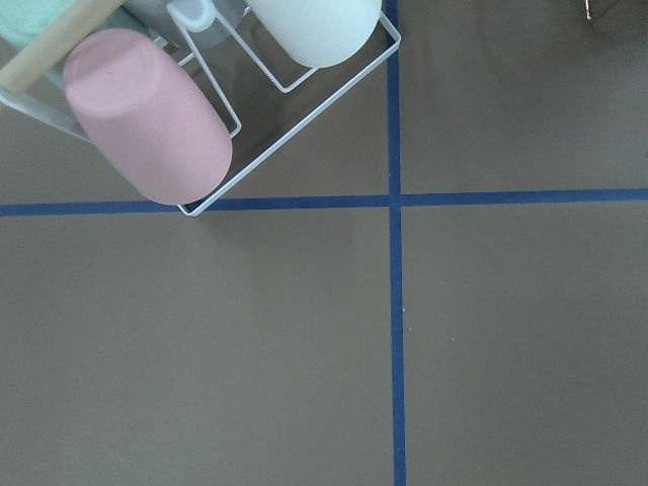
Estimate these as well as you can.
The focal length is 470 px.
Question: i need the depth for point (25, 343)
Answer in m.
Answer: 0.415 meters

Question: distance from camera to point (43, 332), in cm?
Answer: 41.5 centimeters

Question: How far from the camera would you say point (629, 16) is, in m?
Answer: 0.411 meters

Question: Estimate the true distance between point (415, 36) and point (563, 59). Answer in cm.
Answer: 13.0 centimeters

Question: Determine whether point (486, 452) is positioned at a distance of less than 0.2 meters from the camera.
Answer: no

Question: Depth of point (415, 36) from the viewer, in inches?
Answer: 16.4 inches

